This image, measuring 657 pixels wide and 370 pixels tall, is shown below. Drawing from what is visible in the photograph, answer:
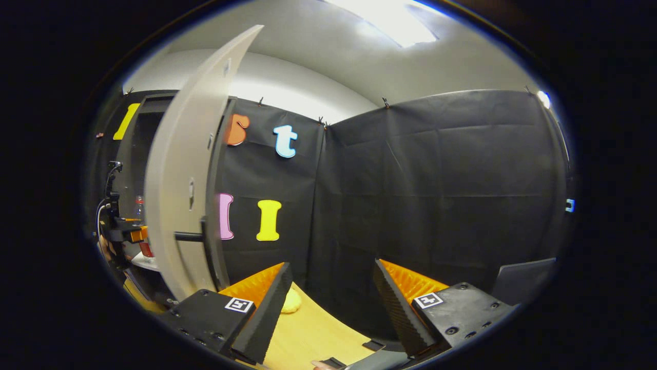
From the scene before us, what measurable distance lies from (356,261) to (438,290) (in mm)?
918

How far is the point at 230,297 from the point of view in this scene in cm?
6.6

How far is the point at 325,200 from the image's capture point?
3.914 feet

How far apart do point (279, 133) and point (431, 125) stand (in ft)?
3.236

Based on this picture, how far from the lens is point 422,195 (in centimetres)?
68.9

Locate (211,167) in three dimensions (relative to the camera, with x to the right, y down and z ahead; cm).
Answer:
(-30.7, -6.4, 34.7)

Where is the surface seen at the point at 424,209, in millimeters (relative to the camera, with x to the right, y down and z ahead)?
(438, 106, 667)

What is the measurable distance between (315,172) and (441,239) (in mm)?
1018

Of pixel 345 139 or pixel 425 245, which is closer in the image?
pixel 425 245

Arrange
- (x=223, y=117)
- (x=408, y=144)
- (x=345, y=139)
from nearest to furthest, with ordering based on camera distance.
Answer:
(x=223, y=117), (x=408, y=144), (x=345, y=139)

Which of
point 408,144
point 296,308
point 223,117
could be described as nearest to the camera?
point 223,117

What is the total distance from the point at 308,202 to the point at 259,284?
1.133 meters

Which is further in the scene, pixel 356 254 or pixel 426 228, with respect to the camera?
pixel 356 254

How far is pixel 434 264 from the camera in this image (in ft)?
1.837

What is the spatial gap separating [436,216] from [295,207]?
2.931 ft

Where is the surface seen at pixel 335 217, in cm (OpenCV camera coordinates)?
(4.3, 21.2, 108.4)

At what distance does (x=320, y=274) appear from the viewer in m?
1.073

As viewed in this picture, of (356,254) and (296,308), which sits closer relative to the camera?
(296,308)

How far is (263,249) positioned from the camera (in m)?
0.946

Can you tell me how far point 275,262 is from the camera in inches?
39.07

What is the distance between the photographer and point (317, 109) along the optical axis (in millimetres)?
1399

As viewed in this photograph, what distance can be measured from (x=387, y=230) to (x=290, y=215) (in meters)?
0.661

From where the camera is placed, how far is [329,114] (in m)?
1.501
